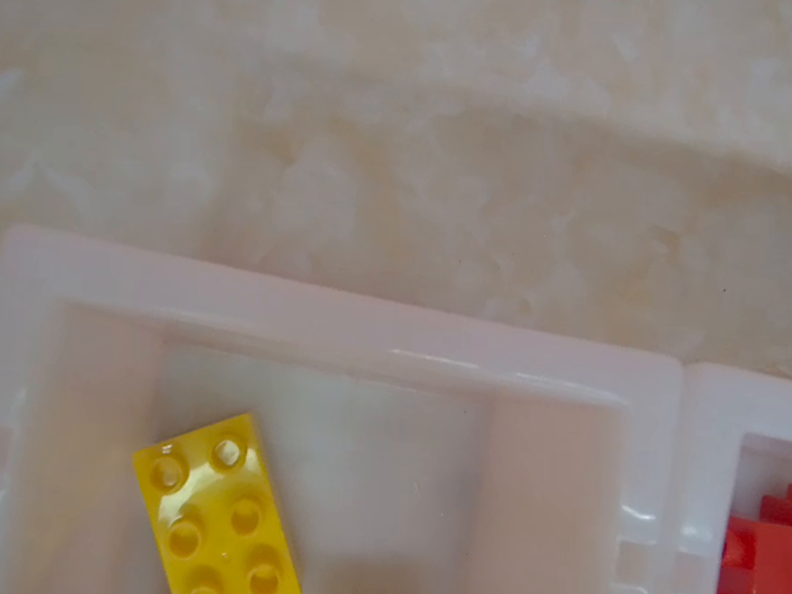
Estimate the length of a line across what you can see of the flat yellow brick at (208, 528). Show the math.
Real size ≈ 3.2 cm
Edge pixels: (157, 543), (277, 509)
Apparent size = √((277 − 157)² + (543 − 509)²) = 125 px
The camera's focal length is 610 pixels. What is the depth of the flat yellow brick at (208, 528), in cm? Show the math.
Distance = focal length × real size ÷ apparent size = 610 × 3.2 ÷ 125 = 15.6 cm
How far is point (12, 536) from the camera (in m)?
0.103
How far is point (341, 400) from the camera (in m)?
0.181
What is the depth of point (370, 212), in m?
0.185
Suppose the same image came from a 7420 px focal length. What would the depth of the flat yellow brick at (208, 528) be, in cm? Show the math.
Distance = focal length × real size ÷ apparent size = 7420 × 3.2 ÷ 125 = 190.0 cm
